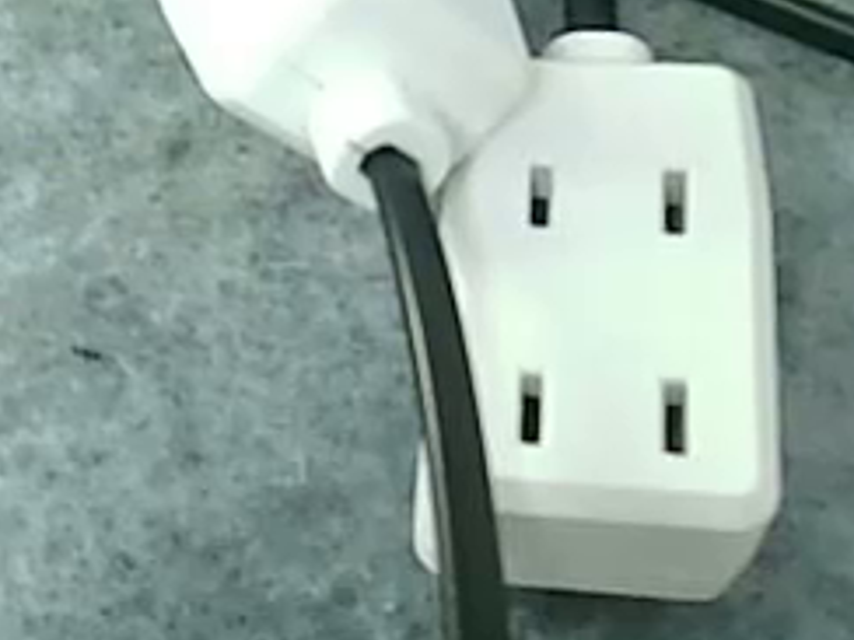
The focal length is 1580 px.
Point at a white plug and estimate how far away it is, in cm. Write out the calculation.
Location: (607, 232)
Edge pixels: (599, 32), (621, 591)
Apparent size = √((621 − 599)² + (591 − 32)²) = 559 px
Real size ≈ 5.4 cm
Depth = focal length × real size / apparent size = 1580 × 5.4 / 559 = 15.3 cm
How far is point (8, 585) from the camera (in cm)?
15.8
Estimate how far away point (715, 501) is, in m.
0.133
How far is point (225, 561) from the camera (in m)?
0.157
